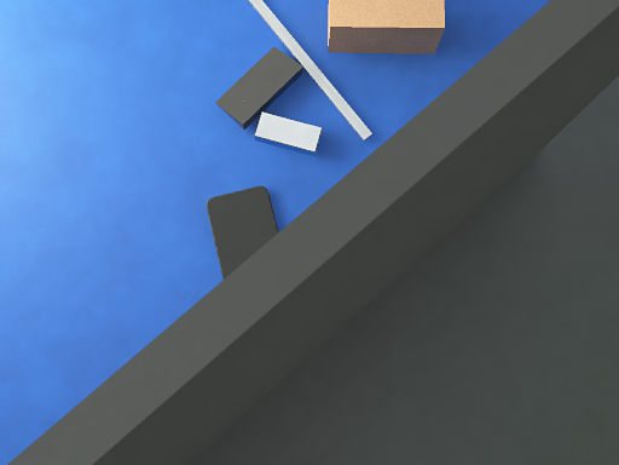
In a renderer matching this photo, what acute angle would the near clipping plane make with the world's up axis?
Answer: 79°
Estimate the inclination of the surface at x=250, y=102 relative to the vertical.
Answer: 67°
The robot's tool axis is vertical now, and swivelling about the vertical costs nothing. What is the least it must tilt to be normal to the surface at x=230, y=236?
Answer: 0°
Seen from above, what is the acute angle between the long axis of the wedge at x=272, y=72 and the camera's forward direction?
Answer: 40°
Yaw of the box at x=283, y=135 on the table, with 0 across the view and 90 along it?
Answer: 15°
